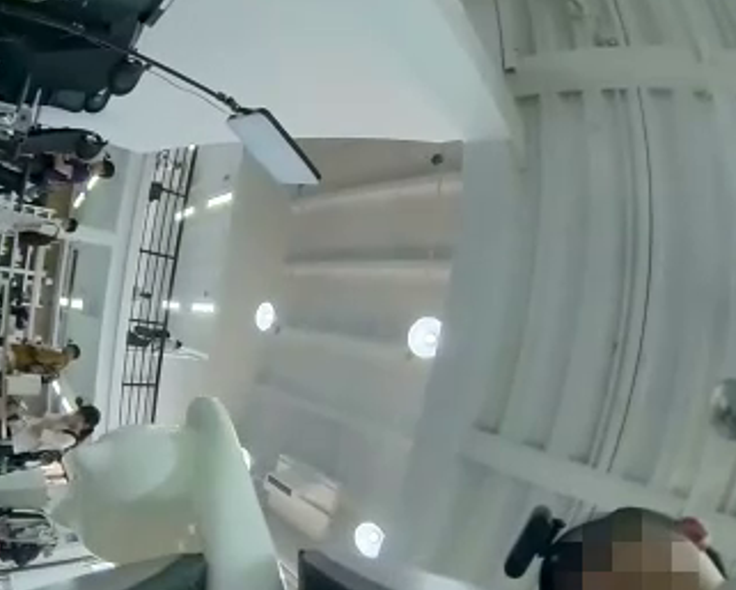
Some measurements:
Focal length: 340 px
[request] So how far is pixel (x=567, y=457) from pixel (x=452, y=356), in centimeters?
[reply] Approximately 74 centimeters
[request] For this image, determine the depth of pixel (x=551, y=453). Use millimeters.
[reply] Approximately 1597 millimeters
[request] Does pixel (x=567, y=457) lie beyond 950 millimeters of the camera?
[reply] Yes
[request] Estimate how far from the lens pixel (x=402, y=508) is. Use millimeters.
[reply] Approximately 1659 millimeters
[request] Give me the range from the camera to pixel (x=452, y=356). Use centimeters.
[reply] Approximately 176 centimeters
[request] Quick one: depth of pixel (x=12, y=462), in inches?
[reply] Approximately 60 inches
